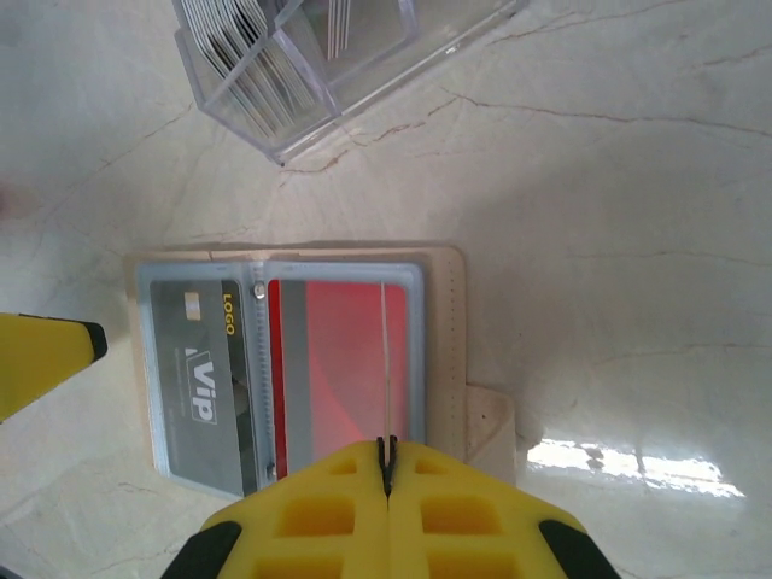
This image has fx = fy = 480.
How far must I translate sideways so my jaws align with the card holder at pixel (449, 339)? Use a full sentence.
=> The lateral offset of the card holder at pixel (449, 339) from the gripper fingertips is 0.019 m to the right.
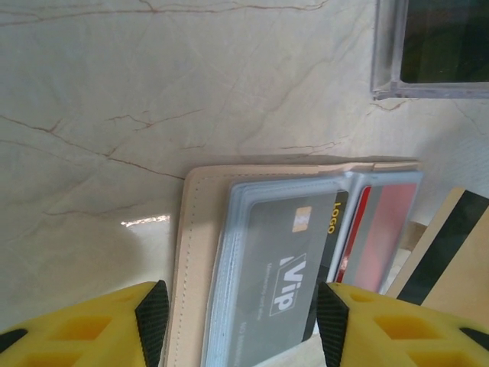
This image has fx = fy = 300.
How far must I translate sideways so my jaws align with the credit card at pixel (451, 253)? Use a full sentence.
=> The lateral offset of the credit card at pixel (451, 253) from the gripper fingertips is 0.117 m to the right.
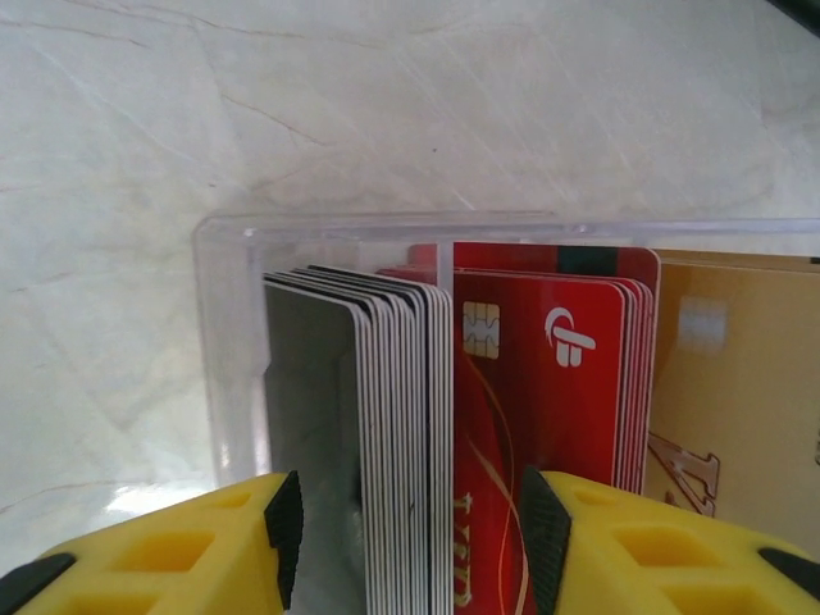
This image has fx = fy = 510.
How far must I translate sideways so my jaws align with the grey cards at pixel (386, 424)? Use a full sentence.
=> The lateral offset of the grey cards at pixel (386, 424) from the gripper fingertips is 0.004 m to the left.
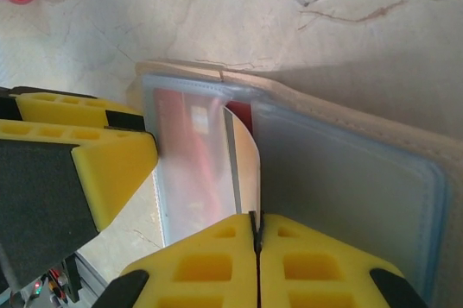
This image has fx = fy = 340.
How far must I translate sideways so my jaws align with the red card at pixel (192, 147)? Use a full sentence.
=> The lateral offset of the red card at pixel (192, 147) from the gripper fingertips is 0.028 m to the left.
